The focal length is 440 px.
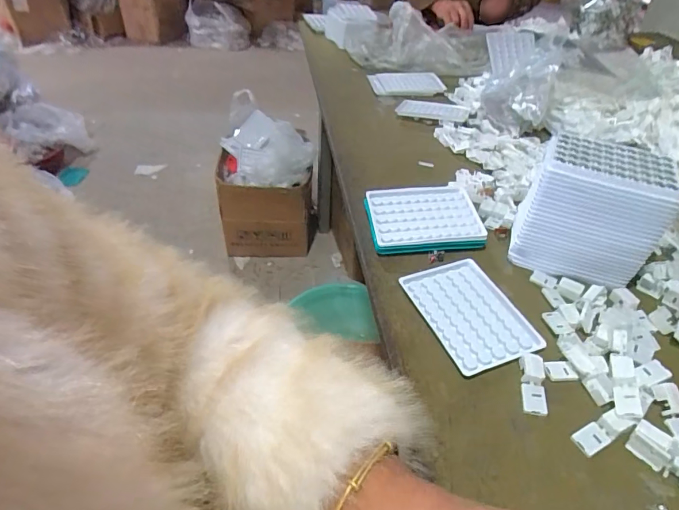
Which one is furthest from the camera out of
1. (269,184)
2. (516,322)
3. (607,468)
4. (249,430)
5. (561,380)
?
(269,184)

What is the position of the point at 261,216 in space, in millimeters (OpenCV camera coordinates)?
(-242, -120, 1414)

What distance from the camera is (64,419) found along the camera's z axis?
0.150 m

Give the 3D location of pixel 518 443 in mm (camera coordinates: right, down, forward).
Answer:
(142, 149, 340)

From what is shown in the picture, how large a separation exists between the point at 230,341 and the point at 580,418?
28.9 centimetres

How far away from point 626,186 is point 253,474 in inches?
16.49

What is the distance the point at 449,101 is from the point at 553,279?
1.667 ft

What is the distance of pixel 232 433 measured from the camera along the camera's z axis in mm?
234

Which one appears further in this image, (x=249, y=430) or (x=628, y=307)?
(x=628, y=307)

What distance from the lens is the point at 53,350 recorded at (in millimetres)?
154

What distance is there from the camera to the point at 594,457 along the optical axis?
331 millimetres

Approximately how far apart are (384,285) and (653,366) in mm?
262

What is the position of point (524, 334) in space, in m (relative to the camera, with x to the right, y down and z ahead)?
(0.180, 0.077, 0.419)

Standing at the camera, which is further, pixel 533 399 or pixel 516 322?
pixel 516 322

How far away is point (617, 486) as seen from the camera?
31.6 cm

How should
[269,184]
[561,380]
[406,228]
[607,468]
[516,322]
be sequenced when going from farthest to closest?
[269,184] → [406,228] → [516,322] → [561,380] → [607,468]

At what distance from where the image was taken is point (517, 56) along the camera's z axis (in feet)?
2.608

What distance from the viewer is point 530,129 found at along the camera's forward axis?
0.789m

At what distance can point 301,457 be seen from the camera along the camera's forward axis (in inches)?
8.38

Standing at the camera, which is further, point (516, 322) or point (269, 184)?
point (269, 184)

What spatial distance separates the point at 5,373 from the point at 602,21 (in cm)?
150.0

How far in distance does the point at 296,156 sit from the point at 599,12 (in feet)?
3.179

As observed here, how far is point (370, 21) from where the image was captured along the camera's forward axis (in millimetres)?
1077
